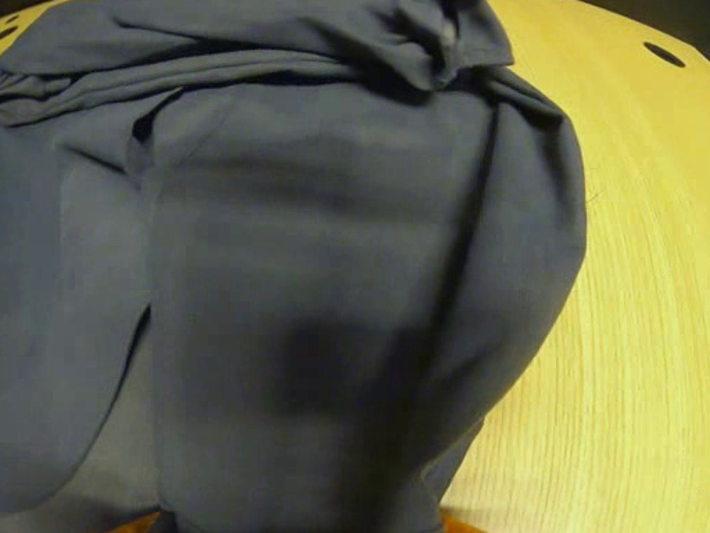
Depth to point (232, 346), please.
Approximately 0.151 m.
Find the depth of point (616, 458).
Approximately 0.142 m.
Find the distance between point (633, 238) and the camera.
Approximately 0.206 m.
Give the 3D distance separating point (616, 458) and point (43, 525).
Approximately 0.229 m.
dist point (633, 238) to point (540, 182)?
Approximately 0.061 m.
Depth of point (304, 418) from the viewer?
Approximately 0.140 m.
